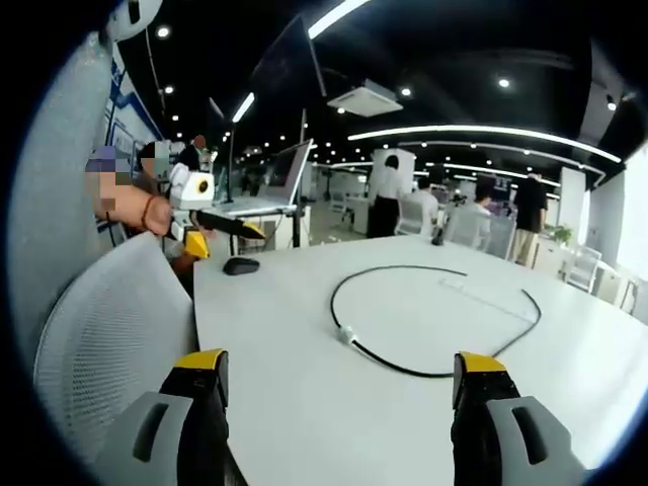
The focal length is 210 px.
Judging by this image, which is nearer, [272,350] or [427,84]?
[272,350]

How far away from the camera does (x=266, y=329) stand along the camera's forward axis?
31.5 cm

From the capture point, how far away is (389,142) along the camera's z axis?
4981 millimetres

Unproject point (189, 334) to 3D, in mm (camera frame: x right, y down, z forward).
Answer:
(-245, 140, 283)

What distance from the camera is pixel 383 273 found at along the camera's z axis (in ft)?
1.909

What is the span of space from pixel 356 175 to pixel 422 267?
440.5cm

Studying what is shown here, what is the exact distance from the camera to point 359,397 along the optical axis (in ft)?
0.671

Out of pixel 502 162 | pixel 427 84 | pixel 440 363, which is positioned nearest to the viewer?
pixel 440 363

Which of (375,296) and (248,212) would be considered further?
(248,212)

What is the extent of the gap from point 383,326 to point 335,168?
16.907ft

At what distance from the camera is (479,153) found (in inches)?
163.65

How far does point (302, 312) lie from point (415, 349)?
0.678 feet

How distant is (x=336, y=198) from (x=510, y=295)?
457.0 cm

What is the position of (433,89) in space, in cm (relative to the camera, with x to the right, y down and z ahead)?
(149.0, -243.7, 226.4)

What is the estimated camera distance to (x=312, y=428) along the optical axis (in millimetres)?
160

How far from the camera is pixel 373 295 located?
0.459m

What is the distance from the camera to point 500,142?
335.2cm
